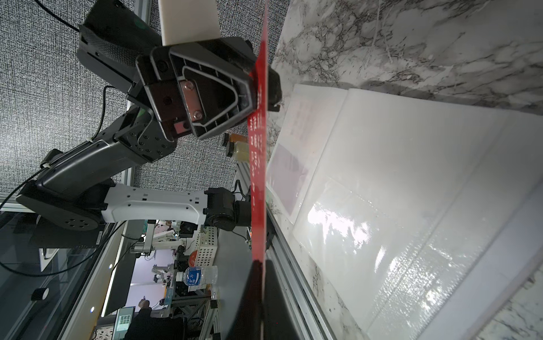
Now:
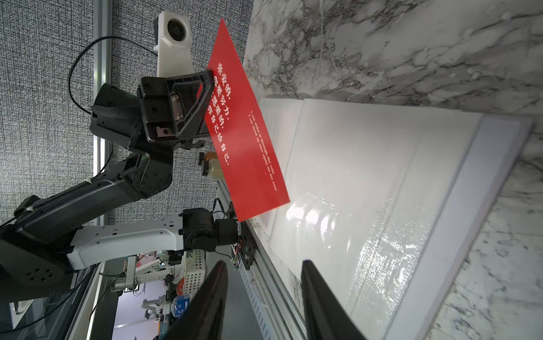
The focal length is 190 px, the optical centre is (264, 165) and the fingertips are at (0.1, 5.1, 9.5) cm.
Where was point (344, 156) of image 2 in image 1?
[390, 153]
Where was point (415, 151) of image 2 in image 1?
[483, 157]
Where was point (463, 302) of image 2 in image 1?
[518, 321]
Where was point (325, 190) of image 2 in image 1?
[363, 187]
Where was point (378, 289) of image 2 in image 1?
[414, 292]
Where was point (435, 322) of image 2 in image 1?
[479, 335]
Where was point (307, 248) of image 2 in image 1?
[335, 242]
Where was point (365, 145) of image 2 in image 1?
[419, 144]
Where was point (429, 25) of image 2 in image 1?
[522, 16]
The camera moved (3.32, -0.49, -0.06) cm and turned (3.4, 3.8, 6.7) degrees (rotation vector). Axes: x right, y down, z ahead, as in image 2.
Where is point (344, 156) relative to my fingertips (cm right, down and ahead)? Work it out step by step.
Same point in image 1: (390, 153)
Lens distortion: small
With the camera's turn undone = (390, 153) rotated by (-3.4, -3.8, -6.7) degrees = (371, 151)
Disparity in x = 371 − 344 = 27 px
Pixels from centre = 371 − 264 = 107 px
Depth = (focal length × move right − pixels from centre × move ahead) / disparity = (190 × 3.32 − 107 × (-0.06)) / 27 = (630.8 − (-6.42)) / 27 = 637.22 / 27 = 23.6 cm
Right of the camera = (x − centre x) × depth / focal length = (344 − 264) × 23.6 / 190 = 9.9 cm
Down from the camera = (y − centre y) × depth / focal length = (156 − 165) × 23.6 / 190 = -1.1 cm
Offset = (right, down, depth) − fingertips = (9.9, -1.1, 23.6) − (0.1, 5.1, 9.5) = (9.8, -6.2, 14.1) cm
Between the fingers? no
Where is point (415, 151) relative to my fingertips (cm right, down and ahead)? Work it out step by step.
Same point in image 1: (483, 157)
Lens distortion: small
With the camera's turn undone = (483, 157) rotated by (-3.4, -3.8, -6.7) degrees = (453, 145)
Disparity in x = 453 − 415 = 38 px
Pixels from centre = 453 − 264 = 189 px
Depth = (focal length × move right − pixels from centre × move ahead) / disparity = (190 × 3.32 − 189 × (-0.06)) / 38 = (630.8 − (-11.34)) / 38 = 642.14 / 38 = 16.9 cm
Right of the camera ≈ 13.5 cm
Down from the camera ≈ -1.1 cm
Offset = (right, down, depth) − fingertips = (13.5, -1.1, 16.9) − (0.1, 5.1, 9.5) = (13.4, -6.2, 7.4) cm
Between the fingers? no
